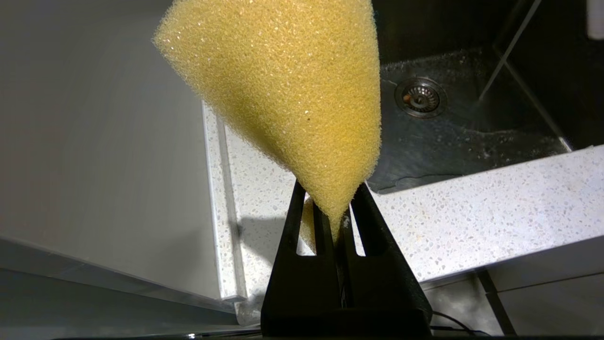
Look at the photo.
teleop here, will the drain at (420, 96) fit between the pads at 200 mm open? Answer: yes
What's the range from the camera to the drain at (420, 96) (millimeters)? No need to be exact. Answer: 708 mm
